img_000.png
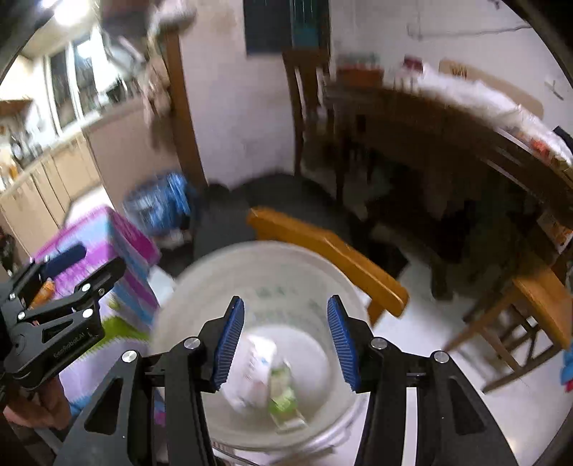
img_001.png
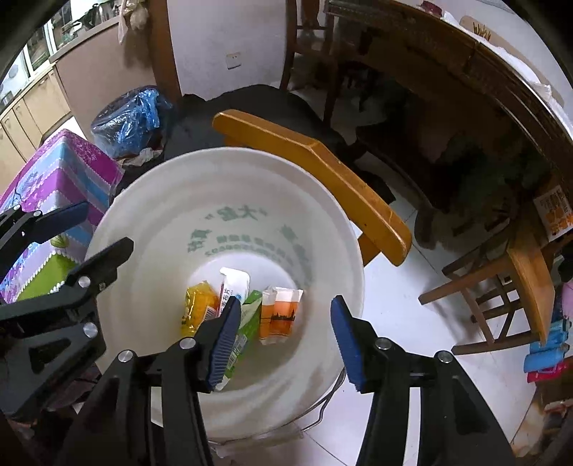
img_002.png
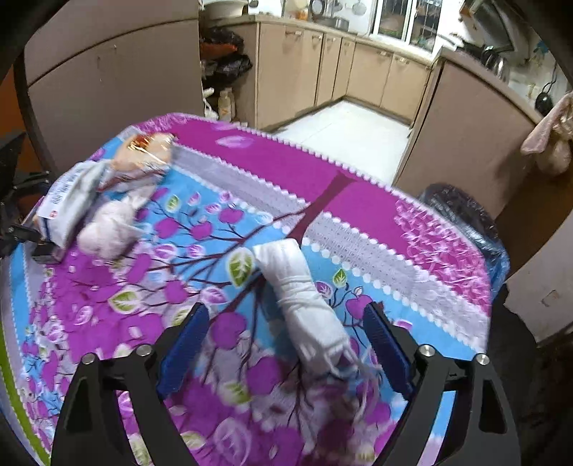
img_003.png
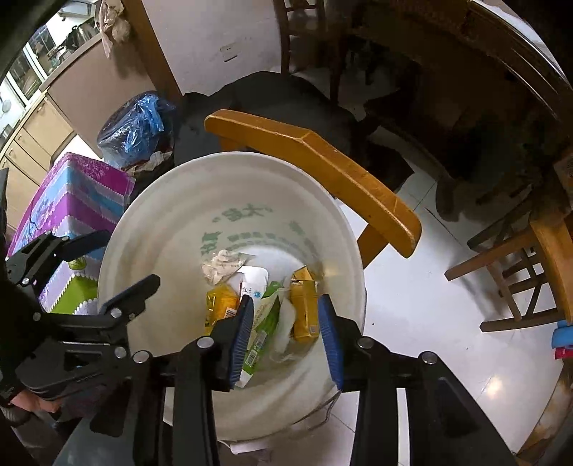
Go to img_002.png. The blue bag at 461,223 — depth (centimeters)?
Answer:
~51.5 cm.
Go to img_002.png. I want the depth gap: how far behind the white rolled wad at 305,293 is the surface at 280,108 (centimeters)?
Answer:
~109.2 cm.
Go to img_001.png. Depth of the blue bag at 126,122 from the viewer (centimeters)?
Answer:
~61.3 cm.
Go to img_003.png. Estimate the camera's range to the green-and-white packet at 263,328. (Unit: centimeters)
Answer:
~28.1 cm.
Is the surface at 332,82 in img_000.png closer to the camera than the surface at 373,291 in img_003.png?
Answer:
Yes.
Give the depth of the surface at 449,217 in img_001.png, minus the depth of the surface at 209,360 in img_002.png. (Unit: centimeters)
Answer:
80.2 cm.
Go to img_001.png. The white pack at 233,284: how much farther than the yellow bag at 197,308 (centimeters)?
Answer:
~4.8 cm.
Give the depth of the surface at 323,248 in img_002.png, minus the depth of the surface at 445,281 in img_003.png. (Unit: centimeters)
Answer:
-49.6 cm.
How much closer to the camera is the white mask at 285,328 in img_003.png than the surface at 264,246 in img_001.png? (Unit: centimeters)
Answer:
5.4 cm.
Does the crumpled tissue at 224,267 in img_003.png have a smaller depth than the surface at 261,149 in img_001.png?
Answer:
No.
